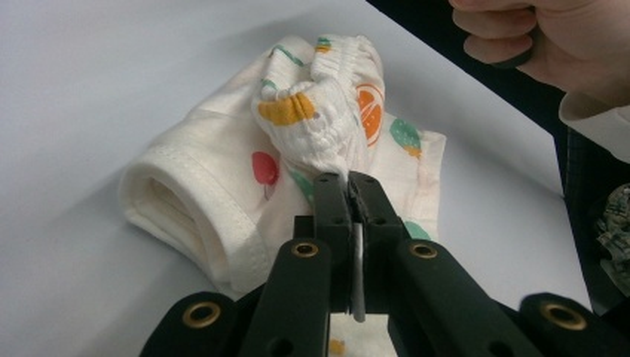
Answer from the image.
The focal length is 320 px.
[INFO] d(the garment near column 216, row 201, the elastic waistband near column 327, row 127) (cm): 4
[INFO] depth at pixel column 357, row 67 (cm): 15
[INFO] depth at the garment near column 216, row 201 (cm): 8
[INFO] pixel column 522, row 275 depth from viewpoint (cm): 19
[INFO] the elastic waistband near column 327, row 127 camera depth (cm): 10
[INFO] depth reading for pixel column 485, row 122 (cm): 31
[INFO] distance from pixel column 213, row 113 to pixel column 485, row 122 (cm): 29
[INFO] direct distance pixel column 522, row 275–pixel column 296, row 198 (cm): 17
